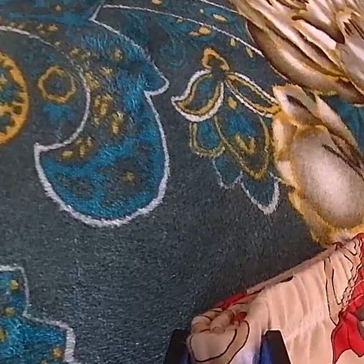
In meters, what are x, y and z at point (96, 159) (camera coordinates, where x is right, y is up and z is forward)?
(-0.033, 0.009, 0.136)

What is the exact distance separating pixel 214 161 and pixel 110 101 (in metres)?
0.05

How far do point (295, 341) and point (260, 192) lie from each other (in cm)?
7.2

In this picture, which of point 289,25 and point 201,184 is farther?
point 289,25

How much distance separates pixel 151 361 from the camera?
11.4cm

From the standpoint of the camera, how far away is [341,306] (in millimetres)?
132

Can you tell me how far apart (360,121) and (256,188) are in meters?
0.12

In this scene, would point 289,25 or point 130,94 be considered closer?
point 130,94

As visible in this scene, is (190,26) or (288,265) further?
(190,26)

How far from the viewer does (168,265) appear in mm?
133

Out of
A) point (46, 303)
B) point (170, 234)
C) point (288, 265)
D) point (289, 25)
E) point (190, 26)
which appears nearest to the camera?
point (46, 303)

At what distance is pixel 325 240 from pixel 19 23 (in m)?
0.18

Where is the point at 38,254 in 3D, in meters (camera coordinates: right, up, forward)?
(-0.049, -0.023, 0.113)

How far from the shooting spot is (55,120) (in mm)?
134

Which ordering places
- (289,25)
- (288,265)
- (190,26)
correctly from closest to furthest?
(288,265) → (190,26) → (289,25)

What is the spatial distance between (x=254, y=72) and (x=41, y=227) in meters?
0.14

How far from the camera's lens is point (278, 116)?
193mm

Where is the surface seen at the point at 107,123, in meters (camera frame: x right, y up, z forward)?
(-0.030, 0.024, 0.144)

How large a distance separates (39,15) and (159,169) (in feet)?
0.31

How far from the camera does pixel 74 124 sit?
5.41 inches

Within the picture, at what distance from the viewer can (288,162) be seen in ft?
0.60

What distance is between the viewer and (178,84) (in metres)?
0.17

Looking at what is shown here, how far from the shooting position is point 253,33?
0.686 ft
